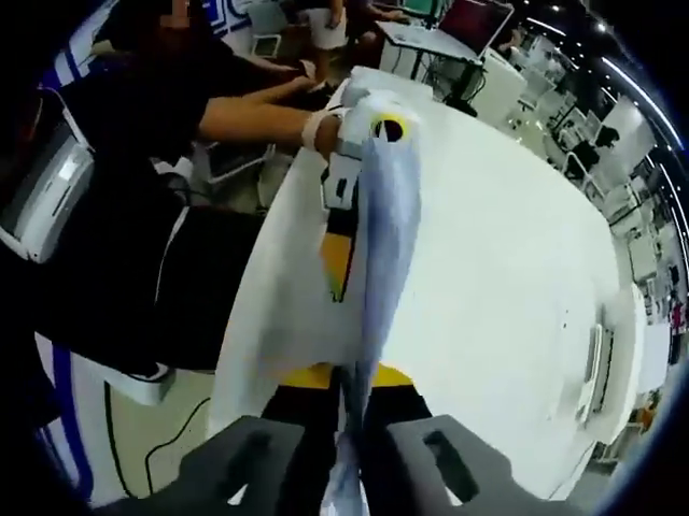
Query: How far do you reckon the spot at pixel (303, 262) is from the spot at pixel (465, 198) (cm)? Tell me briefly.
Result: Straight line: 29.2 cm.
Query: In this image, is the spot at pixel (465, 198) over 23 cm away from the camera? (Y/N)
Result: Y
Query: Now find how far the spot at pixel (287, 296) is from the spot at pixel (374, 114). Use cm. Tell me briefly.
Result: That's roughly 21.8 cm.
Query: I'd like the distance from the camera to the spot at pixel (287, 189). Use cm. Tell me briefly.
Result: It's 31.8 cm away.
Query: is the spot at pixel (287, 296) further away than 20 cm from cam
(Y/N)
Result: Y
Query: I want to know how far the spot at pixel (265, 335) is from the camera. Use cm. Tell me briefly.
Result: 25.1 cm.
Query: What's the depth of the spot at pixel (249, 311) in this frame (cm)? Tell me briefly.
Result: Depth: 25.9 cm.
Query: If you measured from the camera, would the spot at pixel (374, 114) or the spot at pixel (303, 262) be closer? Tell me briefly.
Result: Pretty sure it's the spot at pixel (374, 114).
